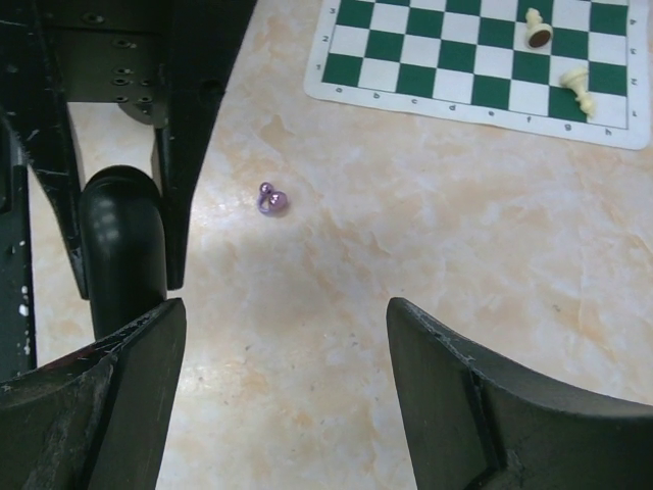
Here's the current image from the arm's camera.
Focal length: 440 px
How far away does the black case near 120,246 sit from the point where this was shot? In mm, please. About 128 millimeters
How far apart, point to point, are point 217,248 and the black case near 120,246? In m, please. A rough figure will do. About 0.26 meters
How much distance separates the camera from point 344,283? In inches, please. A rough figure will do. About 15 inches
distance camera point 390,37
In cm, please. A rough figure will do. About 46 centimeters
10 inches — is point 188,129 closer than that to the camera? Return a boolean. True
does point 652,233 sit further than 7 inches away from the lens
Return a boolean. True
